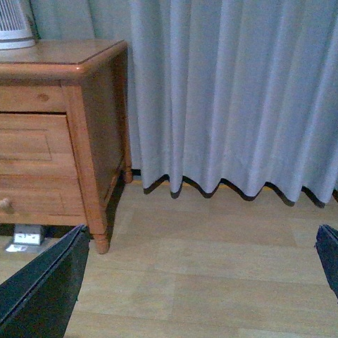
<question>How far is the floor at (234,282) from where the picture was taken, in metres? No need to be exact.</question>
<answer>The camera is 0.71 metres from the floor at (234,282).</answer>
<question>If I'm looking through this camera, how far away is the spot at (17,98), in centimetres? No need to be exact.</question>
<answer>It's about 55 centimetres away.</answer>
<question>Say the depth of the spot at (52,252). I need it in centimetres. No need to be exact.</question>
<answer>Its depth is about 8 centimetres.</answer>
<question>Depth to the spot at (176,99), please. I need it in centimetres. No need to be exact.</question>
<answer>That's 83 centimetres.</answer>
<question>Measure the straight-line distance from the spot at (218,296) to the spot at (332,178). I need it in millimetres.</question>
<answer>I'd say 518 millimetres.</answer>
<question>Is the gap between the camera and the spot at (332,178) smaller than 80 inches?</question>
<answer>yes</answer>
